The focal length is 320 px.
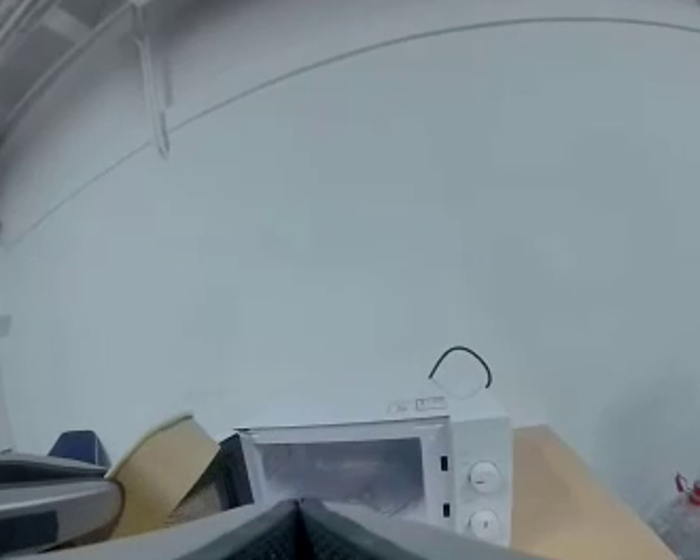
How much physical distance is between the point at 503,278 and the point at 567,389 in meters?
0.388

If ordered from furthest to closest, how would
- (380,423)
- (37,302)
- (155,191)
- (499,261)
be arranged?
(37,302) → (155,191) → (499,261) → (380,423)

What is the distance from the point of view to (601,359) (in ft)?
2.770

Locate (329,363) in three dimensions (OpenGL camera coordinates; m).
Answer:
(-0.061, -0.265, -0.989)

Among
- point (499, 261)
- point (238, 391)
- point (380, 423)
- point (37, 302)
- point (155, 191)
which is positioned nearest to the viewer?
point (380, 423)

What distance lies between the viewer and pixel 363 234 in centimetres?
100.9

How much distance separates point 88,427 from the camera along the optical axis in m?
1.164

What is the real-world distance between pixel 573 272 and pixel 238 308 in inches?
42.29

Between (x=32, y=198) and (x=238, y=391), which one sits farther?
(x=32, y=198)

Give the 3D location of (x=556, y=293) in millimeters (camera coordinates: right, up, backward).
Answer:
(614, -24, -891)

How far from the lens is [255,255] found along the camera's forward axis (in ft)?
3.499

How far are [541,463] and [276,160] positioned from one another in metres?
1.189

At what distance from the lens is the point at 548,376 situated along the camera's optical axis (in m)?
0.872

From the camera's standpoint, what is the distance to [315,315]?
1012mm

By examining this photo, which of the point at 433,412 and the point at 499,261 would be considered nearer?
the point at 433,412

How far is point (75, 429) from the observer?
118.4cm

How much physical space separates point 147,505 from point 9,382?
2.445 m

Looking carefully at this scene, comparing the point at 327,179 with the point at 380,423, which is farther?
the point at 327,179

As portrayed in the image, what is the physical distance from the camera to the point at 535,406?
2.853ft

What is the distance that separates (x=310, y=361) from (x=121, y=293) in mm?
890

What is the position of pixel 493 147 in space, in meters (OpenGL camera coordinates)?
(0.444, 0.417, -0.964)

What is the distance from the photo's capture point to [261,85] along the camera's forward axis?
1128 mm

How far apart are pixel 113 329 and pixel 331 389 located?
1.006m
